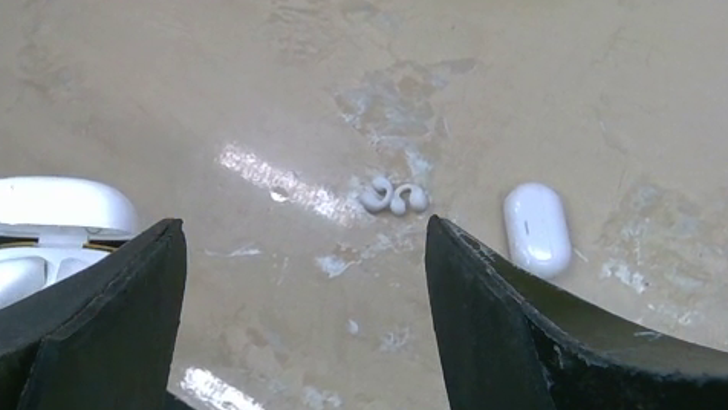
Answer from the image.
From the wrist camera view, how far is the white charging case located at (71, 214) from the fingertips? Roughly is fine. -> 6 cm.
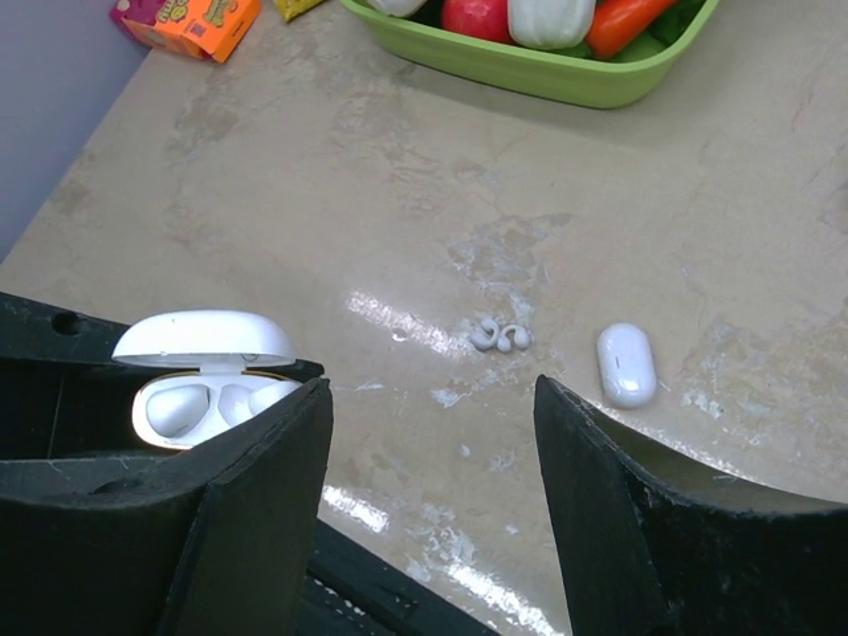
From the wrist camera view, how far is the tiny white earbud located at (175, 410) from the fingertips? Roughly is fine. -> 7 cm.
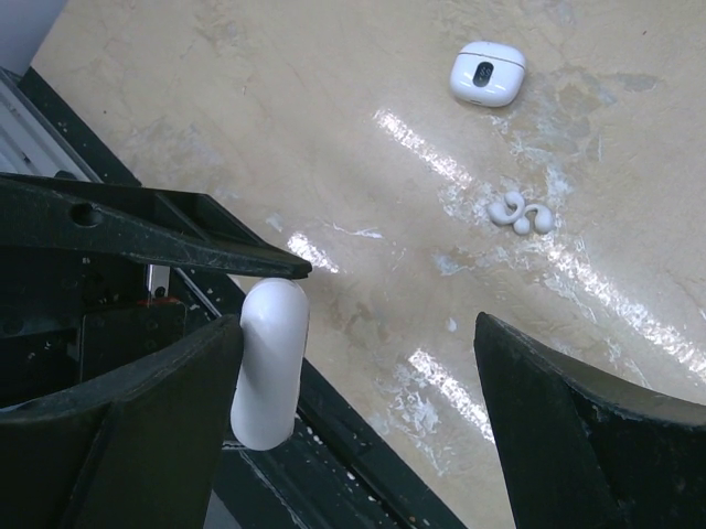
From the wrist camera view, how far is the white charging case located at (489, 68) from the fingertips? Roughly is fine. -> 26 cm.
